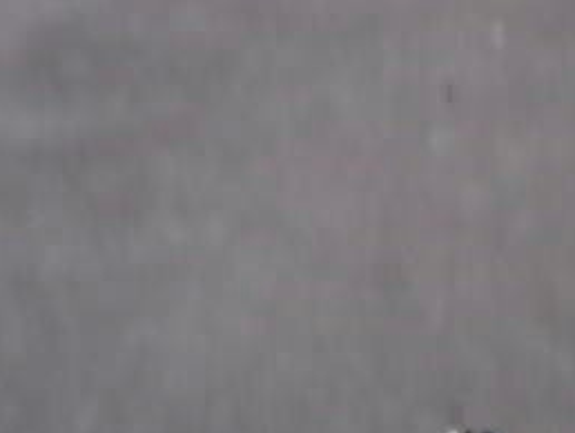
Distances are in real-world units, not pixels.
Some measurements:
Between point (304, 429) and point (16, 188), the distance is 0.22 meters.
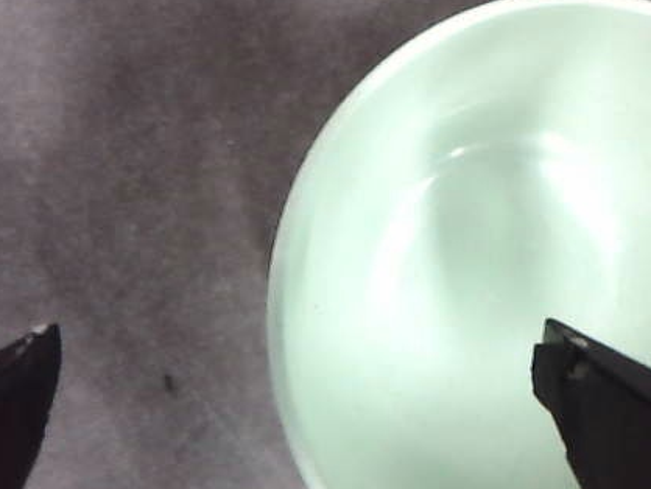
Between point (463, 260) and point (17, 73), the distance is 0.13 meters.
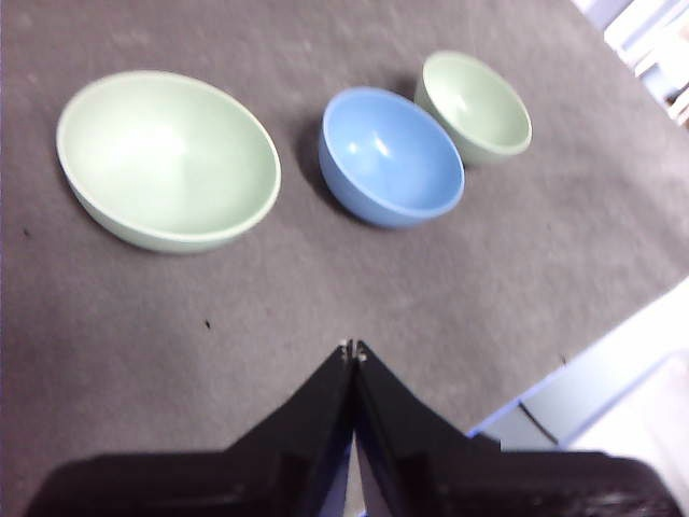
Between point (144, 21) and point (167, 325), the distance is 0.29 meters.
